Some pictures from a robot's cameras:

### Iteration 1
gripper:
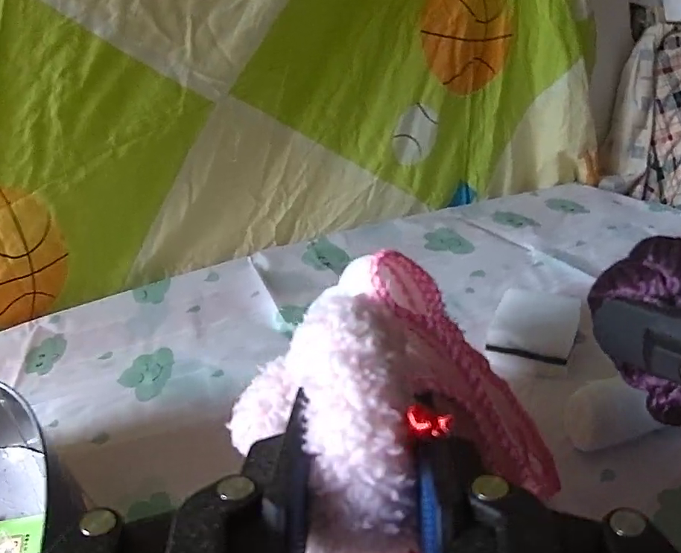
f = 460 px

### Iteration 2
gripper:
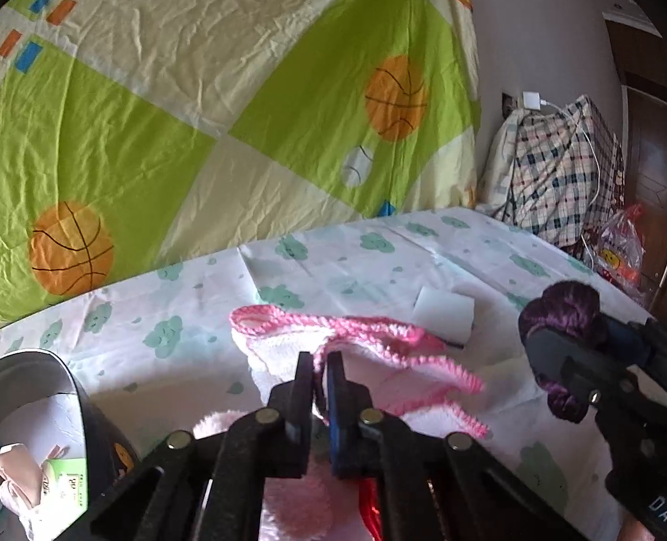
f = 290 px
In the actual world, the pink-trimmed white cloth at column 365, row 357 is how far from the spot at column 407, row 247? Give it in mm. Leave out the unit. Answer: 298
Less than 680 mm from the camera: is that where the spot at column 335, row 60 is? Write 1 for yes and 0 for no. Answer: 1
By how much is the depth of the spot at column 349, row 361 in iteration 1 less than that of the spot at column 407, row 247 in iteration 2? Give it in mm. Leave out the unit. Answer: 299
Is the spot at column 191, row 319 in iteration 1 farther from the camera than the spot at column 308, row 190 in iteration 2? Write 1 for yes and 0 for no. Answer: 0
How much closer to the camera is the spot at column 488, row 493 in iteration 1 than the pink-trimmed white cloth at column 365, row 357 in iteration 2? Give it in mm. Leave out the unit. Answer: 51
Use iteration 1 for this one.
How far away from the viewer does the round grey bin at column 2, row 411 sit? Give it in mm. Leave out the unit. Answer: 200
